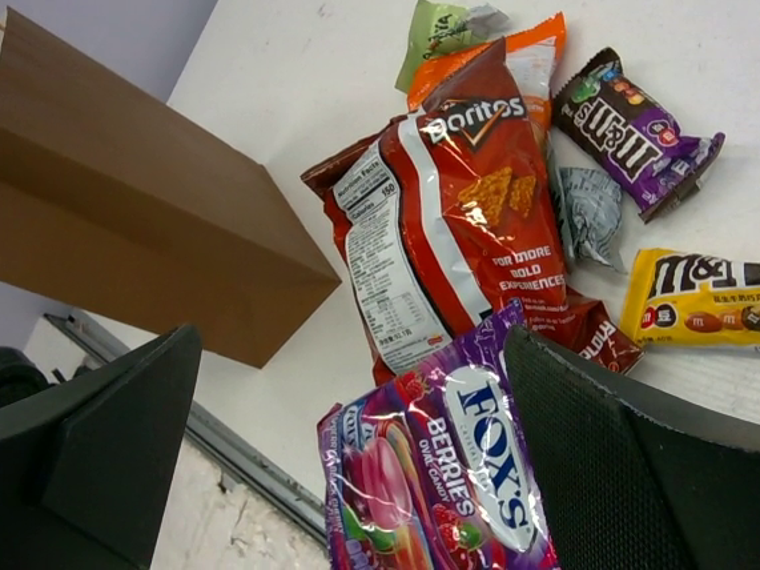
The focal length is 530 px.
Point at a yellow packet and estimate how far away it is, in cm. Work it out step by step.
Location: (687, 297)
Edge pixels: (694, 345), (700, 254)
Apparent span = sqrt((700 - 694)^2 + (345 - 254)^2) = 91 px
Actual span ≈ 4.5 cm
Distance = focal length * actual span / apparent span = 530 * 4.5 / 91 = 26.2 cm
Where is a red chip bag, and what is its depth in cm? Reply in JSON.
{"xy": [439, 211], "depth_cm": 30.8}
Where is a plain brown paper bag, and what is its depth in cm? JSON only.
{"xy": [84, 196], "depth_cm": 31.4}
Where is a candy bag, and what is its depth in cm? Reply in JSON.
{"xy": [430, 482], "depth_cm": 29.8}
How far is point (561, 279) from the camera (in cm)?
28.4
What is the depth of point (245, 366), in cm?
48.4
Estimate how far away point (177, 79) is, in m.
0.880
